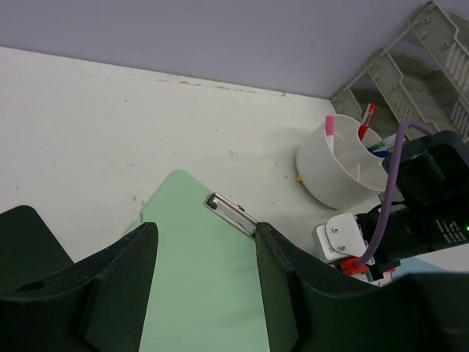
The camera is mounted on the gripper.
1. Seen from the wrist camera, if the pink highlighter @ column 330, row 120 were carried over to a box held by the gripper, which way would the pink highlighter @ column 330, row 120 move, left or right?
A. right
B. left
B
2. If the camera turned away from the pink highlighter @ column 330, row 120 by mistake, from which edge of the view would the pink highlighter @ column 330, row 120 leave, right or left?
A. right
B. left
A
